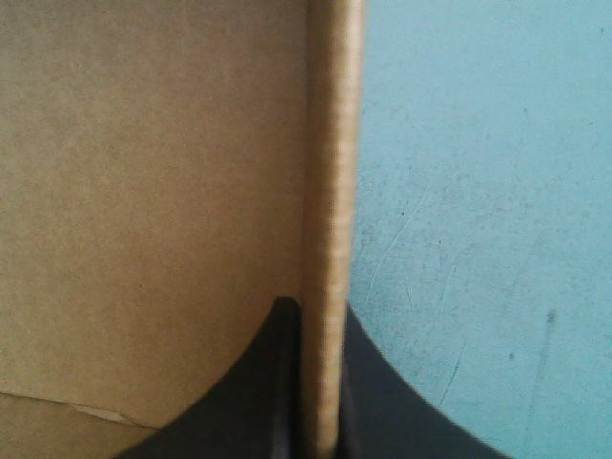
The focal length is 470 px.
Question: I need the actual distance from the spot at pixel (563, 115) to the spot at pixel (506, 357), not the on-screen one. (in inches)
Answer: ~6.8 inches

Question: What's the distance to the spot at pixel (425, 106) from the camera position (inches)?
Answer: ~13.3 inches

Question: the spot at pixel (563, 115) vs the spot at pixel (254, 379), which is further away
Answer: the spot at pixel (563, 115)

